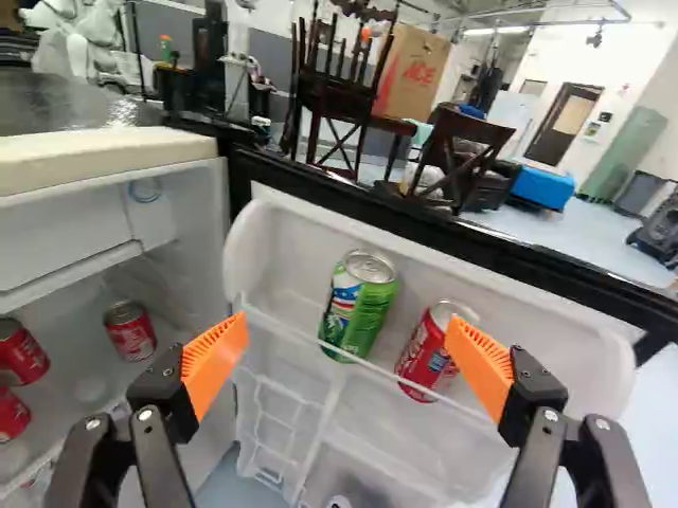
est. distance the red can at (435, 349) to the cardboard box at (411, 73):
2.52 m
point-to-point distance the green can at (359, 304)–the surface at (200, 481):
0.74 m
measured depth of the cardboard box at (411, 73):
2.07 m
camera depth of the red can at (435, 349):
0.23 m
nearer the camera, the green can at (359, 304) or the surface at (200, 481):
The green can at (359, 304)
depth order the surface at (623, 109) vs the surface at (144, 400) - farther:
The surface at (623, 109)
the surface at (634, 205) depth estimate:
4.66 m
